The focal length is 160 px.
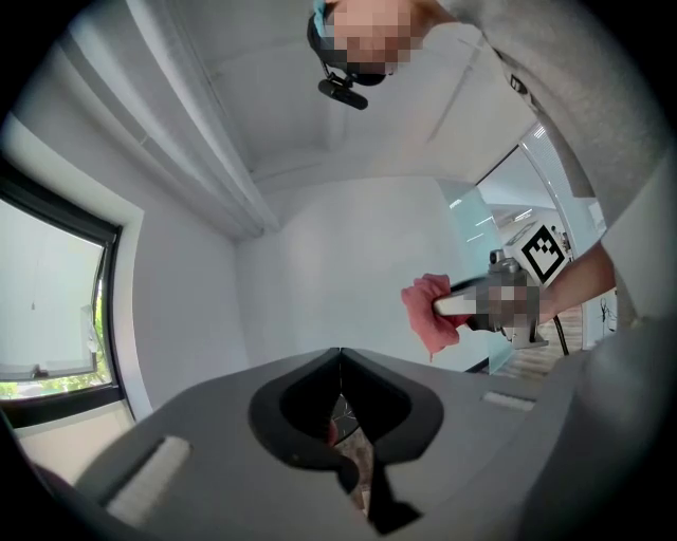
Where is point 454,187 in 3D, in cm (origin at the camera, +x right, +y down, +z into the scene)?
(150.0, -108.4, 172.9)

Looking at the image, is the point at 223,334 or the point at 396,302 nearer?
the point at 223,334

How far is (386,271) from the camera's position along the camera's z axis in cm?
143.8

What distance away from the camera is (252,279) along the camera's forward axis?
1.423 meters

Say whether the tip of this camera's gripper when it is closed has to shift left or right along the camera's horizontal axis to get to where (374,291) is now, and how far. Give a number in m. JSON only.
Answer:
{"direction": "right", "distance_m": 0.291}

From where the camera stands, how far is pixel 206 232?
1036 millimetres

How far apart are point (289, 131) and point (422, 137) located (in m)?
1.706

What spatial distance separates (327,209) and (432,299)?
1.557 m

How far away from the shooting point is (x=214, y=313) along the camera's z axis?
0.989 metres

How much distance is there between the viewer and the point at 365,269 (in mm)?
1439

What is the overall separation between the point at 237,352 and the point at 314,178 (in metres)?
1.975

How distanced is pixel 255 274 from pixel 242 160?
4.734ft

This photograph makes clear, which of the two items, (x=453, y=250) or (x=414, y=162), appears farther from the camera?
(x=414, y=162)

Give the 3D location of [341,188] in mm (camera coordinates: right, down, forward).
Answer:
(-3, -888, 1652)

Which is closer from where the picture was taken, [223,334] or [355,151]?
[223,334]

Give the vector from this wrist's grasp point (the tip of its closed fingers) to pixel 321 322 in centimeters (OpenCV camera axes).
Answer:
(-18.5, 41.7, 122.6)

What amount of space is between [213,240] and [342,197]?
1.310 m

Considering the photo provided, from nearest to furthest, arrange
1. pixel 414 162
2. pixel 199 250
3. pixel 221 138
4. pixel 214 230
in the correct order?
pixel 221 138 < pixel 199 250 < pixel 214 230 < pixel 414 162

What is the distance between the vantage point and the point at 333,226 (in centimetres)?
153.9

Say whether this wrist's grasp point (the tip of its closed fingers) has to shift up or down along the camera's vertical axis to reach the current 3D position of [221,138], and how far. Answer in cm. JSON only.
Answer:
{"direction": "up", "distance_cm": 68.7}

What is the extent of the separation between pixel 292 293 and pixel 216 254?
753 millimetres

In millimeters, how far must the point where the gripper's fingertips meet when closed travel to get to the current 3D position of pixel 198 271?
1275

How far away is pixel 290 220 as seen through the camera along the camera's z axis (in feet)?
5.124

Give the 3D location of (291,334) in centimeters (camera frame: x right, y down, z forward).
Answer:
(-44.2, 58.2, 131.7)

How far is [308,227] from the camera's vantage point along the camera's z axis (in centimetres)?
153.8

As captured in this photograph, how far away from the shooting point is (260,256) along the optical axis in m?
1.476

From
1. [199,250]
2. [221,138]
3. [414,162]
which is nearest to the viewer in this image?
[221,138]
